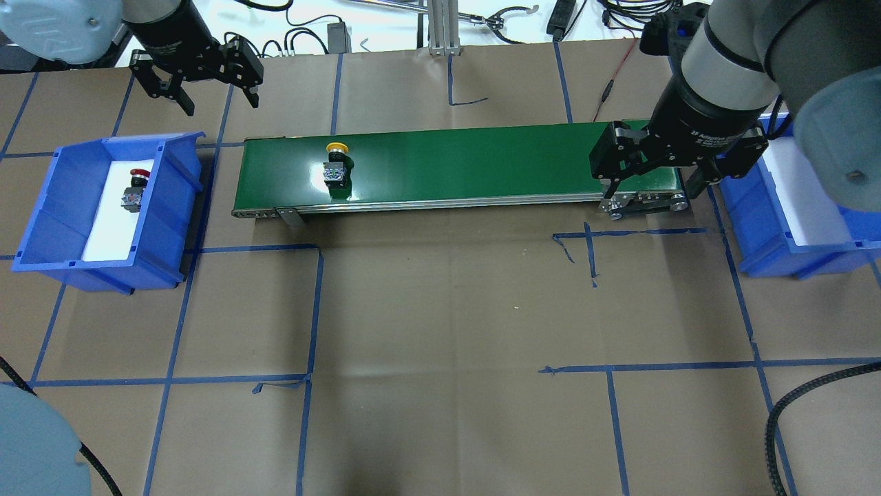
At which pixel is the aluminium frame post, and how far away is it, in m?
(443, 16), 0.978 m
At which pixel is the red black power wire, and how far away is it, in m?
(607, 91), 1.004 m
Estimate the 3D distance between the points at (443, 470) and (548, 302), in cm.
32.0
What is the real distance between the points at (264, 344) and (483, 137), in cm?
53.7
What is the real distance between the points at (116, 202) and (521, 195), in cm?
76.7
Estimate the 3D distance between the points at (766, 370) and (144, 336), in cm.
104.0
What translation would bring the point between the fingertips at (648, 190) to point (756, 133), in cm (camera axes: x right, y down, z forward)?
5.8, -4.1, -9.5
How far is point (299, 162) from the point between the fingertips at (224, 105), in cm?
22.8
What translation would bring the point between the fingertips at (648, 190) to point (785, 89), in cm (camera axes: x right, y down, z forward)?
-3.7, -2.4, -26.7
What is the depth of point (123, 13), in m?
0.494
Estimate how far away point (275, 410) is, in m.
0.775
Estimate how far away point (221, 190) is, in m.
0.954
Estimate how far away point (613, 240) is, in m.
0.866
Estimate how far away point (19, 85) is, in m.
1.105
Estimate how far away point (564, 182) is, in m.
0.840
